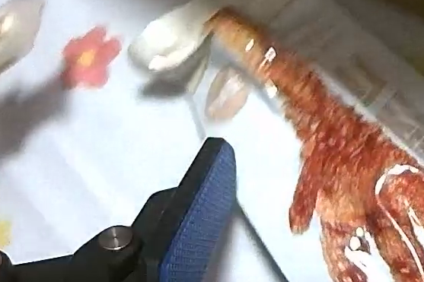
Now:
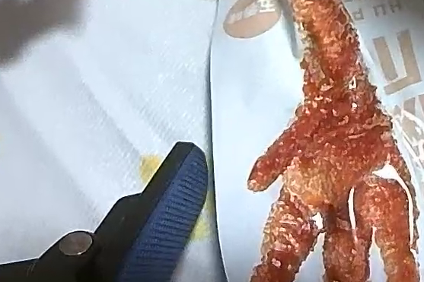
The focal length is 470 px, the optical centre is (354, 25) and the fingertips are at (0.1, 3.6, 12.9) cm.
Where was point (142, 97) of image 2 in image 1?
[119, 174]
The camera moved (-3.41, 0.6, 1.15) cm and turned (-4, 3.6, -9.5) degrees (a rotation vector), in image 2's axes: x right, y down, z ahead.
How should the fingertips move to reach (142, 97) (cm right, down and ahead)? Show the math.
Match in image 1: (119, 174)
Lens distortion: too large to triangulate
Estimated depth ≈ 12.8 cm
Right of the camera ≈ -6.3 cm
Down from the camera ≈ 2.1 cm
Offset = (right, down, depth) − fingertips = (-6.3, 2.1, 12.8) − (0.1, 3.6, 12.9) = (-6.4, -1.5, -0.1) cm
Would closing now pinch that exact spot? no
